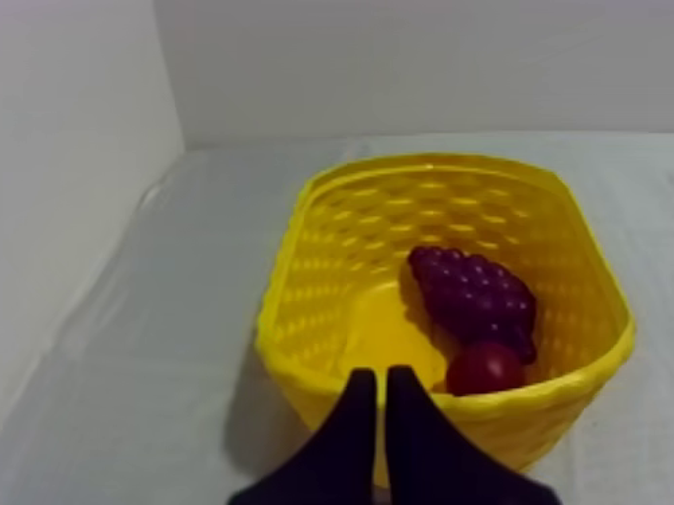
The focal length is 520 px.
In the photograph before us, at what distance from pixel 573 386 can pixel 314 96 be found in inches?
21.95

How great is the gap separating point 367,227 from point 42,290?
1.001ft

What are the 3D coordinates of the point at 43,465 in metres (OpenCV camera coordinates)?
(-0.222, 0.158, 0.320)

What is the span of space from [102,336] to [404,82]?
46.7cm

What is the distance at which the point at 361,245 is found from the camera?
1.355 ft

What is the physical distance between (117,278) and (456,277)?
33.5 cm

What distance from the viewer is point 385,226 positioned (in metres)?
0.411

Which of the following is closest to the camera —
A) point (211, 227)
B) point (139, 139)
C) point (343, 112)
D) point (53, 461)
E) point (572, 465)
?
point (572, 465)

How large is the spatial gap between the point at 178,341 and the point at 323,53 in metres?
0.410

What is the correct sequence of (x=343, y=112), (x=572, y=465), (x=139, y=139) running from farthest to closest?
1. (x=343, y=112)
2. (x=139, y=139)
3. (x=572, y=465)

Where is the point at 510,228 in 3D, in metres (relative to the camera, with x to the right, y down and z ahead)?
(0.134, -0.018, 0.388)

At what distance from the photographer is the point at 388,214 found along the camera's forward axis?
0.406m

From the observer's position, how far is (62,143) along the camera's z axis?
18.04 inches

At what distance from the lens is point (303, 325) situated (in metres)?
0.318

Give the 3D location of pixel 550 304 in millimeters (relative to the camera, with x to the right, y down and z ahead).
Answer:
(145, 35, 332)

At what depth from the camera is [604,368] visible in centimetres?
19.2

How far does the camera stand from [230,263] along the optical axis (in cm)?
48.7

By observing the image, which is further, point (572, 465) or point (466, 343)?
point (466, 343)

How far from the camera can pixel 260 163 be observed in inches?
25.57

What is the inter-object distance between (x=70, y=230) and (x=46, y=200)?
0.158ft

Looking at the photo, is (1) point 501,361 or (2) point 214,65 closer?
(1) point 501,361

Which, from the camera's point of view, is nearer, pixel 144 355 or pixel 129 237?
pixel 144 355

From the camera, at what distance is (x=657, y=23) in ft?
1.733
